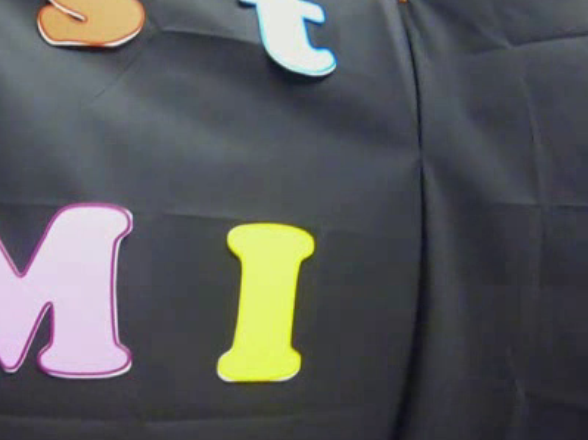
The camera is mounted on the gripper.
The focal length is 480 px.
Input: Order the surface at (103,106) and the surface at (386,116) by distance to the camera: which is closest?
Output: The surface at (103,106).
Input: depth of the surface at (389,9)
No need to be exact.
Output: Approximately 46 inches.
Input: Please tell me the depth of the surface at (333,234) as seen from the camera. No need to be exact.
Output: Approximately 38 inches.
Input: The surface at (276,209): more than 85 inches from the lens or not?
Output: No.
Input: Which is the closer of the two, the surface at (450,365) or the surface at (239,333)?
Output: The surface at (239,333).
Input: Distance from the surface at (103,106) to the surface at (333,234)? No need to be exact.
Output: Approximately 20 inches.
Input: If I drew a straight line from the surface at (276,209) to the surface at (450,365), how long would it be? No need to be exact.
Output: Approximately 21 inches.
